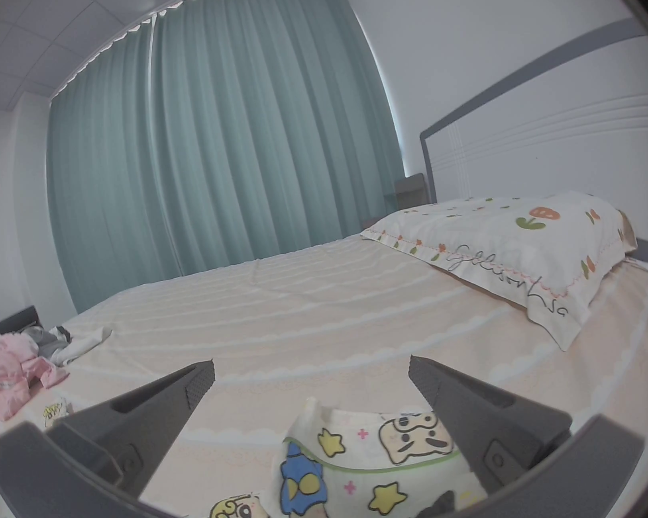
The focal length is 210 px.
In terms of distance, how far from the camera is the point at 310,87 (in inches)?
44.40

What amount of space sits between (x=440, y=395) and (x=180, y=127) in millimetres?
1718

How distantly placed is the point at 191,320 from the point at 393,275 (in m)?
0.434

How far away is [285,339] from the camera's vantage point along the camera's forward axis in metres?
0.266

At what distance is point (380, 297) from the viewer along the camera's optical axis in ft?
1.072

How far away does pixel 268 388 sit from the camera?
181 mm

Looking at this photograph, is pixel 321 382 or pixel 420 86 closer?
pixel 321 382

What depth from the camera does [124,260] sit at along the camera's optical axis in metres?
1.181

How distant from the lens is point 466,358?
0.525 feet

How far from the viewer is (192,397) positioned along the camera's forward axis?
0.062 meters

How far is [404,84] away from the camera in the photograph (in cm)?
91.7

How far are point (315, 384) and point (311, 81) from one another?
1588 mm

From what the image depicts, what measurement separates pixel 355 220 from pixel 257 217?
632mm

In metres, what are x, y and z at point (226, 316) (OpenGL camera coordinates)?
(-0.195, -0.117, -0.378)

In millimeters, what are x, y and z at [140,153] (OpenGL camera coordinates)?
(-1305, 775, -1049)

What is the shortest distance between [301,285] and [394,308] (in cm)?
24.2

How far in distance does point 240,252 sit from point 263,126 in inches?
32.46

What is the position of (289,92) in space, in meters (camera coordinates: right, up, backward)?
(-0.200, 1.077, -1.097)

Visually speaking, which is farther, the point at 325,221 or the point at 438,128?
the point at 325,221

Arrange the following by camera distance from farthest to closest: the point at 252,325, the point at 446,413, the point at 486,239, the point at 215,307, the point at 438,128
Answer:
the point at 438,128 > the point at 215,307 > the point at 252,325 > the point at 486,239 > the point at 446,413

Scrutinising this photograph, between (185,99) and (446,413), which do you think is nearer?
(446,413)

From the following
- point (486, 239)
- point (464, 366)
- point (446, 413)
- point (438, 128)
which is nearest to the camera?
point (446, 413)

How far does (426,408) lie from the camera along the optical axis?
5.04 inches
